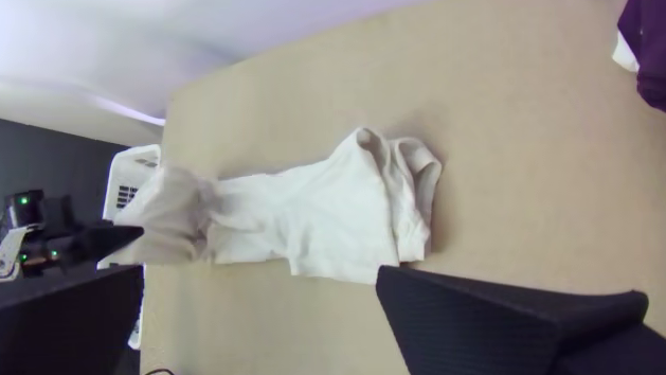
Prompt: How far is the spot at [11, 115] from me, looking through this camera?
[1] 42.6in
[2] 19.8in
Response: 1

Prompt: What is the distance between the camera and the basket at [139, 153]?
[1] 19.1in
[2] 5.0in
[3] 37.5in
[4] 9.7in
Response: 3

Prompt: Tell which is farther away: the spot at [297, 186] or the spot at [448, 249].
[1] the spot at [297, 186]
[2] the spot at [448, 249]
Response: 1

